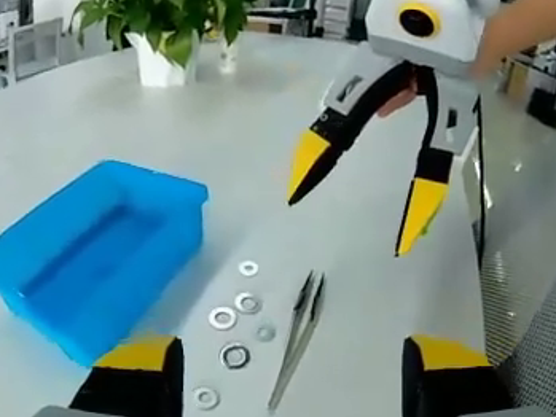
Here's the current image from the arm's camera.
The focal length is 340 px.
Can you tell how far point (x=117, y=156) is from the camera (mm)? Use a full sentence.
From where the picture was taken, point (x=117, y=156) is about 406 millimeters away.
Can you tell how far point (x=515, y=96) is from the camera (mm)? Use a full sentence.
From where the picture was taken, point (x=515, y=96) is about 4133 millimeters away.
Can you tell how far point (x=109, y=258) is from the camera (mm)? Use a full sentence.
From where the picture was taken, point (x=109, y=258) is about 257 millimeters away.
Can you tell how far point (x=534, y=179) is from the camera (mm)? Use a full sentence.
From where the picture was taken, point (x=534, y=179) is about 278 millimeters away.
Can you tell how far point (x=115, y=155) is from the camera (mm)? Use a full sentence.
From where the picture was taken, point (x=115, y=155) is about 411 millimeters away.
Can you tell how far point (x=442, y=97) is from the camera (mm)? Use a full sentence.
From where the picture was taken, point (x=442, y=97) is about 192 millimeters away.
